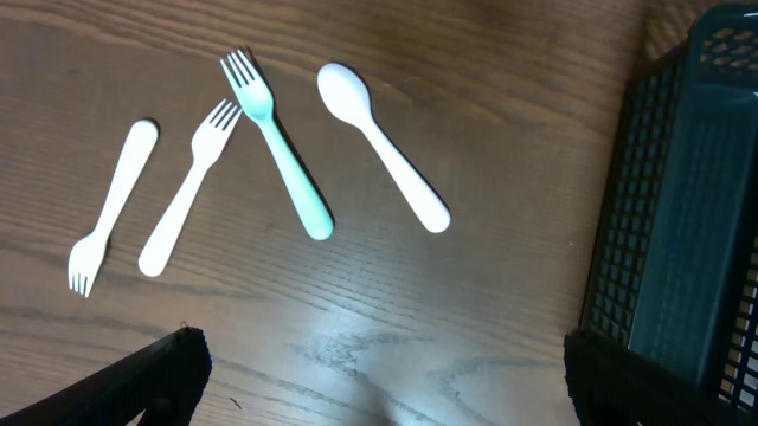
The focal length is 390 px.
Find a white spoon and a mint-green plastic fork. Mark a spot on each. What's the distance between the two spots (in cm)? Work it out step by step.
White spoon: at (344, 89), depth ~ 30.3 cm
Mint-green plastic fork: at (245, 81), depth ~ 30.5 cm
Offset across the image ~ 7.9 cm
Depth offset = 30.5 - 30.3 = 0.2 cm
Straight-line distance = sqrt(offset across the image**2 + depth offset**2) = sqrt(7.9**2 + 0.2**2) = 7.9 cm
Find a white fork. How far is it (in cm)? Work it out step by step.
Pixel: (214, 130)
Edges: (143, 272), (228, 101)
Span in the image = sqrt((228 - 143)**2 + (272 - 101)**2) = 191 px
Real span ~ 16.1 cm
Depth = focal length * real span / span in the image = 390 * 16.1 / 191 = 32.9 cm
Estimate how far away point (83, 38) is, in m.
0.312
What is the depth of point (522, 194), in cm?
30.6
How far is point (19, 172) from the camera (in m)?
0.323
